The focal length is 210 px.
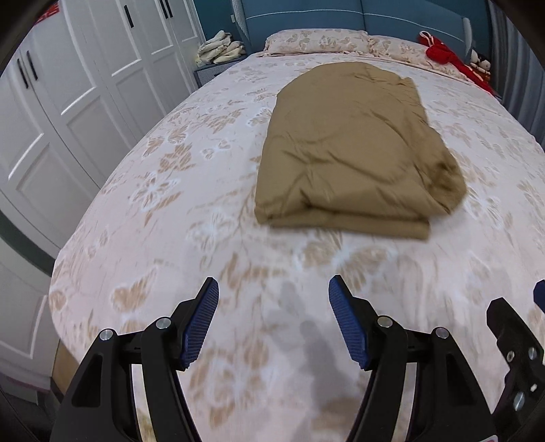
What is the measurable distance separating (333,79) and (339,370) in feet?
1.271

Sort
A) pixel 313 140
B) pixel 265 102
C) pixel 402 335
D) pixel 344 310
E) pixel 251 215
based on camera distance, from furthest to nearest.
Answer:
1. pixel 265 102
2. pixel 251 215
3. pixel 313 140
4. pixel 344 310
5. pixel 402 335

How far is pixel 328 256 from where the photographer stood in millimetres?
231

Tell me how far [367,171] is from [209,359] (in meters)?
0.247

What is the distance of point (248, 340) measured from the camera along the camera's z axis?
0.621 feet

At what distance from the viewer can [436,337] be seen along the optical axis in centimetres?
5.7

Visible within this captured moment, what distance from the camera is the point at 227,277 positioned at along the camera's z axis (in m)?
0.235

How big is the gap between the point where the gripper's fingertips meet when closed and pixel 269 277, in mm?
99

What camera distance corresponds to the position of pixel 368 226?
0.702ft

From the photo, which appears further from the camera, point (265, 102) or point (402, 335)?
point (265, 102)

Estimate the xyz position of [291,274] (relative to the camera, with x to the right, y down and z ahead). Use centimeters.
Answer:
(1.9, 5.0, 22.5)

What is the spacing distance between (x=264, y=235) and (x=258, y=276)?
55 millimetres

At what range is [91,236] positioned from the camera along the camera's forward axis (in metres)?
0.315

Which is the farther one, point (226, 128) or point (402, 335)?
point (226, 128)

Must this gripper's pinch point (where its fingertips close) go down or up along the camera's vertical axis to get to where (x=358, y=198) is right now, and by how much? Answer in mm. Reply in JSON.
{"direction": "up", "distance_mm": 63}

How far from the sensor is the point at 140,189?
366mm

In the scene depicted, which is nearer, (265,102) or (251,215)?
(251,215)

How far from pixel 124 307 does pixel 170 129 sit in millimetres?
497

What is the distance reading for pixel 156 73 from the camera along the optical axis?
100.6 centimetres

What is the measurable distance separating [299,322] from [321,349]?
1.40 inches

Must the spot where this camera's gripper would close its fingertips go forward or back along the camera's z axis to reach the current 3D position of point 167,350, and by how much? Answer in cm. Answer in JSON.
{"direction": "back", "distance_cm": 7.0}

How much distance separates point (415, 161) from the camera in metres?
0.194

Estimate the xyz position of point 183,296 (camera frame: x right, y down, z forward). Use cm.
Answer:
(-10.6, 8.0, 22.5)

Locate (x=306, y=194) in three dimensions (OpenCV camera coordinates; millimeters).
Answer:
(31, -33, 201)

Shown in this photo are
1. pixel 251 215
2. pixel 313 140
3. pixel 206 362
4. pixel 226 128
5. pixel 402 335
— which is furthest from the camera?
pixel 226 128

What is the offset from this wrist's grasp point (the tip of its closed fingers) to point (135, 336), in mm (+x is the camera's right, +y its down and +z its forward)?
(-58, 11, -64)

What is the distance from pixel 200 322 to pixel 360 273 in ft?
0.586
